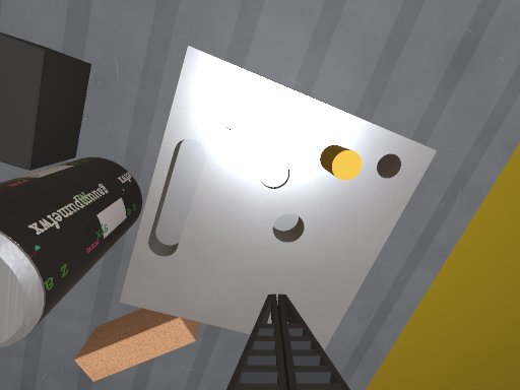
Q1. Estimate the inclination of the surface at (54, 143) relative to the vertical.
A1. Approx. 0 deg

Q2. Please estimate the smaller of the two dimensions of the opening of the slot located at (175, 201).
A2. Approx. 1.7 cm

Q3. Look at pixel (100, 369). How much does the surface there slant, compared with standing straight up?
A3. Approx. 90 deg

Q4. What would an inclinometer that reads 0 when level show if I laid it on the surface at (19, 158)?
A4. Approx. 0 deg

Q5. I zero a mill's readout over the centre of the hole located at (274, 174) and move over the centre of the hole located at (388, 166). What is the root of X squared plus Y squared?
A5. Approx. 6.5 cm

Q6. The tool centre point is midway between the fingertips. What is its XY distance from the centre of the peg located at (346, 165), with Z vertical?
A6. Approx. 6.4 cm

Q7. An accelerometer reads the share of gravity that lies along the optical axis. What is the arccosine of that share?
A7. Approx. 18 deg

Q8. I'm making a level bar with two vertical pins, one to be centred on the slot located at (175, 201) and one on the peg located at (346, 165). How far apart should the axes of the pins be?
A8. Approx. 9.1 cm

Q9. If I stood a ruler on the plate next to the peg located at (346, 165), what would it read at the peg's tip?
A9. Approx. 2.0 cm

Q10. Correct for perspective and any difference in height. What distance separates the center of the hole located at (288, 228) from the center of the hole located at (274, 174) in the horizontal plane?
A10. Approx. 3.4 cm

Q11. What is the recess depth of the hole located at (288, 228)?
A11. Approx. 1.6 cm

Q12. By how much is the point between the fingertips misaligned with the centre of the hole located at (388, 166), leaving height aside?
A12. Approx. 8.4 cm

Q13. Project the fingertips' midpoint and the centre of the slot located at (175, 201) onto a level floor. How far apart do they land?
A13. Approx. 5.9 cm

